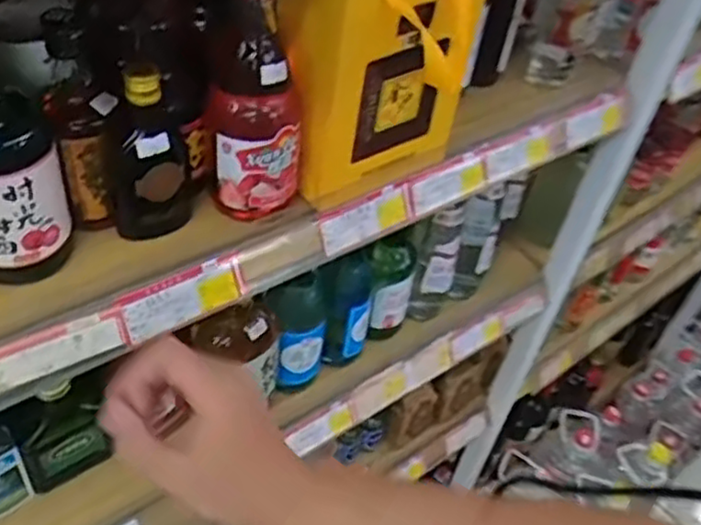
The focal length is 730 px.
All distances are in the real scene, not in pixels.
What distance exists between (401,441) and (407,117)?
0.654m

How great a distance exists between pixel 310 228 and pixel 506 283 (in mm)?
536

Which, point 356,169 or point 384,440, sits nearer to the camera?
point 356,169

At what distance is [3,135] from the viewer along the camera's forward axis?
425mm

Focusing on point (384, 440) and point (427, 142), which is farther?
point (384, 440)

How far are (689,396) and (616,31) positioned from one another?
1334mm

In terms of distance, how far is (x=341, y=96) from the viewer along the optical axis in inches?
19.85

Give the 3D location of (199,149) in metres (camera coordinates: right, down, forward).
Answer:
(-0.110, -0.083, 0.533)

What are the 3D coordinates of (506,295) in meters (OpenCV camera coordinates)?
(0.224, 0.047, 1.044)

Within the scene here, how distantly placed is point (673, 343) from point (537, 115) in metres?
1.464

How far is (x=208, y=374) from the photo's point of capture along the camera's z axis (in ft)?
1.398

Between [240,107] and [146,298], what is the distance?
0.472 feet

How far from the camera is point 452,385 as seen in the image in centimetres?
108.2

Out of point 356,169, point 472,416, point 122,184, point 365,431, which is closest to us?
point 122,184

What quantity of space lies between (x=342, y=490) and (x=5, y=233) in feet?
0.855

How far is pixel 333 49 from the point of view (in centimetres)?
47.7

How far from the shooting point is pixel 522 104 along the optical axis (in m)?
0.757

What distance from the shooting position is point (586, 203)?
887 mm

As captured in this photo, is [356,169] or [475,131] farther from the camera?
[475,131]

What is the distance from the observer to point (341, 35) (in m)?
0.467

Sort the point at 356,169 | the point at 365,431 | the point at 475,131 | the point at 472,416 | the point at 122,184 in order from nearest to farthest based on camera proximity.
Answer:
the point at 122,184 < the point at 356,169 < the point at 475,131 < the point at 365,431 < the point at 472,416

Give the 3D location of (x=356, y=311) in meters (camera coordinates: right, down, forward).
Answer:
(0.007, 0.052, 0.776)

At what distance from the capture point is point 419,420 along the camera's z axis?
1.086m
